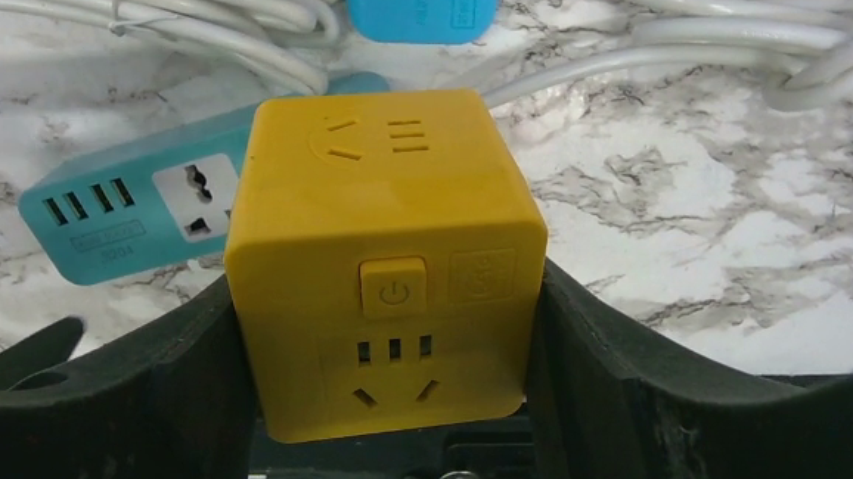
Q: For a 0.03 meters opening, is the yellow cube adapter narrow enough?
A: no
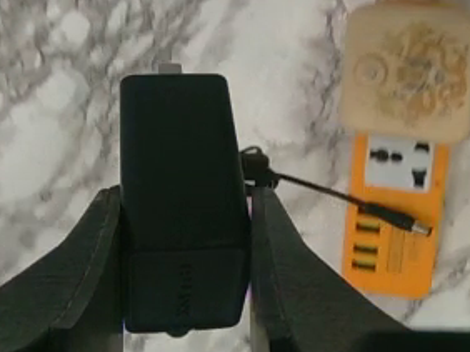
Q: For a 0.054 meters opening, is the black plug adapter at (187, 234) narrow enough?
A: yes
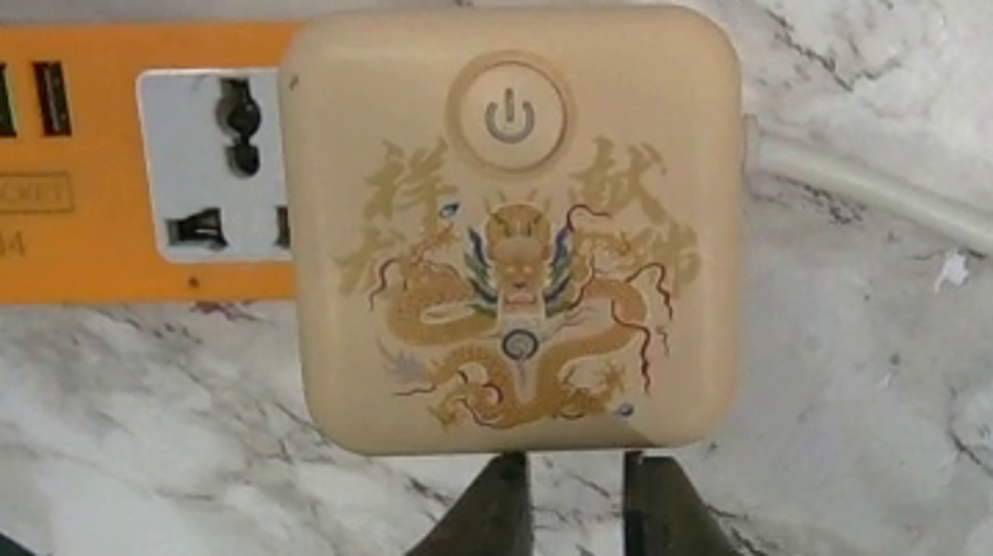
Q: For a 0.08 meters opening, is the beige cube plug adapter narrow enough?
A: yes
